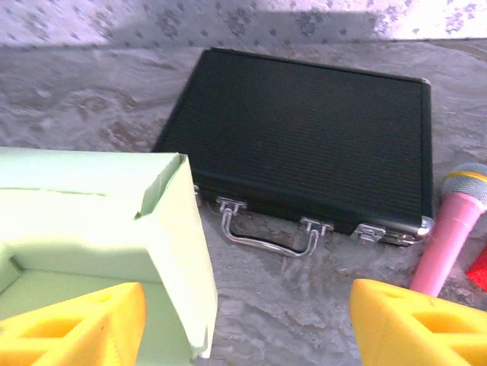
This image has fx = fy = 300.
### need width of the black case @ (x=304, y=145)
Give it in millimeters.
My estimate is 291 mm.

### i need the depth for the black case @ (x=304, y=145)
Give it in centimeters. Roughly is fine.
Looks like 32 cm.

